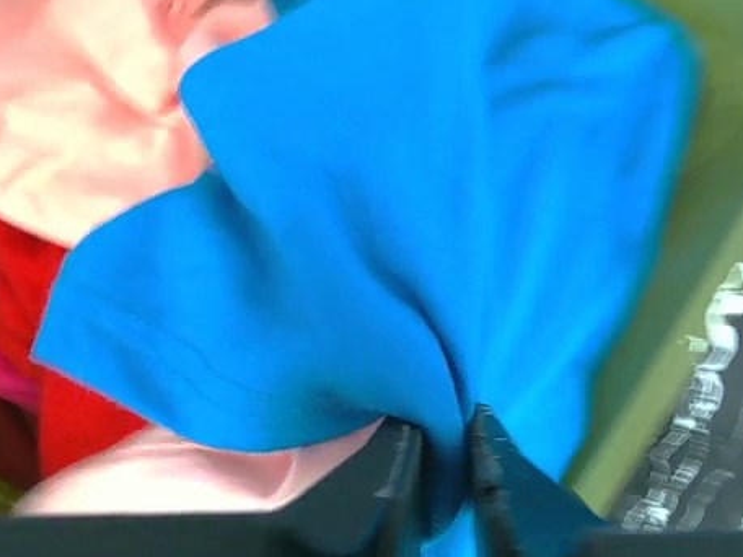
How far ahead of the fingertips, along the approach axis, is the cloth at (69,36)? Answer: 11.5cm
To grab the cloth at (69,36), do I steer left or right? Answer: left
